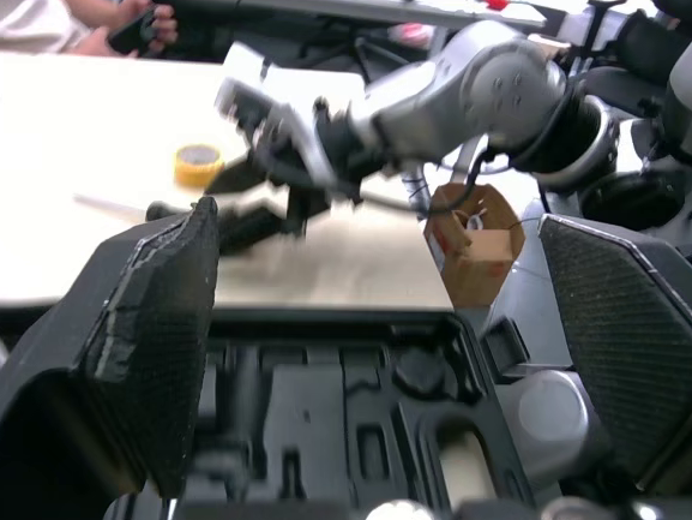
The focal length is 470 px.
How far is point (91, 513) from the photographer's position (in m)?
0.064

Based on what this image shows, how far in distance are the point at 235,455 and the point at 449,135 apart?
0.751ft

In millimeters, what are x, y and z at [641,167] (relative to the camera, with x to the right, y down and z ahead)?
(218, -68, 346)

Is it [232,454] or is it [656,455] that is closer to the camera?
[656,455]

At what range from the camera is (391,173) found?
34.5cm

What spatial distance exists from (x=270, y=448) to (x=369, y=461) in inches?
2.06

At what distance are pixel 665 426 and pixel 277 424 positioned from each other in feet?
0.720

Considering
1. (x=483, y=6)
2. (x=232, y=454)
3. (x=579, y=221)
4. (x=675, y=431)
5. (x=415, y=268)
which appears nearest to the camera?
(x=675, y=431)

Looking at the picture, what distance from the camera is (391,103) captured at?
0.298 metres

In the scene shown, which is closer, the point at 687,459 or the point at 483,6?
the point at 687,459

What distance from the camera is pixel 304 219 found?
358 mm

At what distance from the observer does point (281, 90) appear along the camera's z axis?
1.034ft

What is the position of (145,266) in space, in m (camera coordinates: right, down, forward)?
(-0.028, 0.001, 0.066)

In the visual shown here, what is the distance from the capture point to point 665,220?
1.138ft

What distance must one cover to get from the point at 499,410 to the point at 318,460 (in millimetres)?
114

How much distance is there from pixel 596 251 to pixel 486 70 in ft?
0.762

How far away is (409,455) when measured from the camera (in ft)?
0.824

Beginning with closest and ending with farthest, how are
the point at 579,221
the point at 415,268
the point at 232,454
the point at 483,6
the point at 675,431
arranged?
the point at 675,431 → the point at 579,221 → the point at 232,454 → the point at 415,268 → the point at 483,6

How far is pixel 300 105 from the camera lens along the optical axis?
1.021 feet

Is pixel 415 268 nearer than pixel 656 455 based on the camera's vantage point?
No

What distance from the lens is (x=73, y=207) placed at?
421 mm

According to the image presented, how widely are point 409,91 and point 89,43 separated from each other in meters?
0.736

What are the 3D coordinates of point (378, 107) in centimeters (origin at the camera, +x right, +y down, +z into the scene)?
(2.1, -9.7, 30.2)
